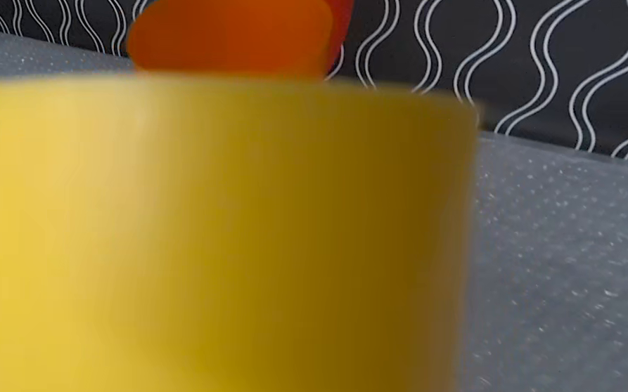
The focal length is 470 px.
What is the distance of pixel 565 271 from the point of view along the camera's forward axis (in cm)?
32.9

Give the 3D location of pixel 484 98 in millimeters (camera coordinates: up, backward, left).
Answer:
(73, -439, -134)

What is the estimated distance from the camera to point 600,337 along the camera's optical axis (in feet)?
0.983

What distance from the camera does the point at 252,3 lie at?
0.236m

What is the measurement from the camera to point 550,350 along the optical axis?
0.291m

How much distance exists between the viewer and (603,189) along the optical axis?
1.230 ft

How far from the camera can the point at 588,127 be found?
0.425 m

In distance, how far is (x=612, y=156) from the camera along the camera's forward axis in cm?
42.9

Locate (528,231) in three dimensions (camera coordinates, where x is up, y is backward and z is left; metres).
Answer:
(-0.024, -0.351, -0.137)

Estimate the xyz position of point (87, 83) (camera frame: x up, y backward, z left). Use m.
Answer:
(0.010, -0.044, 0.022)

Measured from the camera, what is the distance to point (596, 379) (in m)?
0.281

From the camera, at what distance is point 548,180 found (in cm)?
38.1
